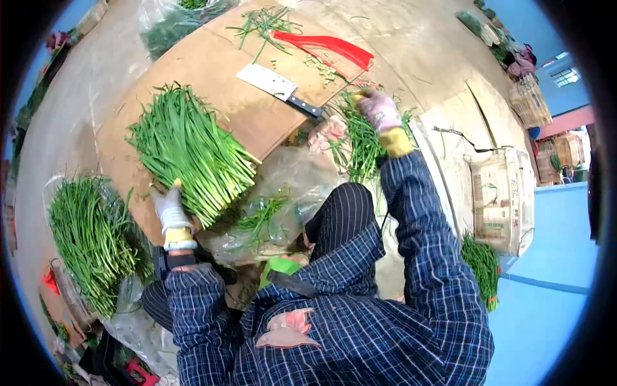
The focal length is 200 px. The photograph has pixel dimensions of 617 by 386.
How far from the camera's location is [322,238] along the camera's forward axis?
0.448 m

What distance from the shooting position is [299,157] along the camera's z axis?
2.314 feet

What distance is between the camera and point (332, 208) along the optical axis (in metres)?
0.435

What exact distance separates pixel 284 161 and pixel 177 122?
0.393 meters

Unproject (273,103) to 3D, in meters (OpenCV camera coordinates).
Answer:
(-0.080, -0.246, 0.486)

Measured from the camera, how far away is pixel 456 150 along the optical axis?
3.391ft

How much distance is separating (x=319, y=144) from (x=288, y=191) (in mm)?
269

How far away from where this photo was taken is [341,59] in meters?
0.527

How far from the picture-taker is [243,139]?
1.558 ft

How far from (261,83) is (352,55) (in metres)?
0.334

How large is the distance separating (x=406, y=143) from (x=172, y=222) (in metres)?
0.465

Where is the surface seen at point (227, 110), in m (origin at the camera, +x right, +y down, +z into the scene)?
(-0.213, -0.238, 0.489)

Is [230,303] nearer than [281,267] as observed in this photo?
No

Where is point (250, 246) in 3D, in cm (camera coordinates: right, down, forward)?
(-19.1, 18.9, 69.0)

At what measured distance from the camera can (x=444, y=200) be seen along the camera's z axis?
0.971m

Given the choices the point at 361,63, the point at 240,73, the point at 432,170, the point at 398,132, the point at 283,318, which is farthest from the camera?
the point at 432,170

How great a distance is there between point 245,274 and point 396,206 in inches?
27.35

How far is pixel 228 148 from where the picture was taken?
438mm

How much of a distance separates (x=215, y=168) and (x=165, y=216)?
152 millimetres

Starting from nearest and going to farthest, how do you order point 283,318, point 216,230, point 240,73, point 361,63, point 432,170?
point 283,318 < point 240,73 < point 361,63 < point 216,230 < point 432,170

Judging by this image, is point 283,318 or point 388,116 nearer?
point 283,318

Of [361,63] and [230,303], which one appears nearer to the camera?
[361,63]

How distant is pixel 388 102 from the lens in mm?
339
